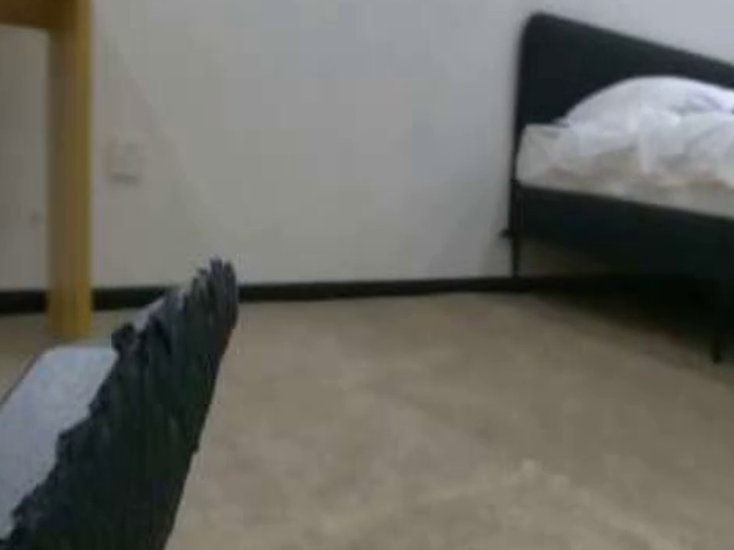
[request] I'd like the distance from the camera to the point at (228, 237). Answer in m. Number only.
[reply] 2.42
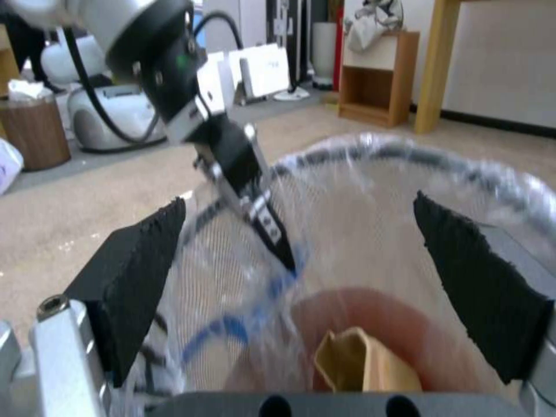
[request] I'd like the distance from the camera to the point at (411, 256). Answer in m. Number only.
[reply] 0.24
